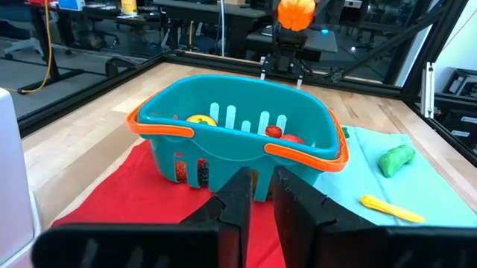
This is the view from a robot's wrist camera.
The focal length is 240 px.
**Question:** Describe the move, relative to the hand, that would put the fingertips at the light-teal cloth at [416, 190]. A rough figure will do.
**Answer:** right by 0.24m, then down by 0.13m, then forward by 0.20m

**Question:** how far from the red cloth at [136, 197] are the gripper tips right now
A rough figure will do.
**Answer:** 0.21m

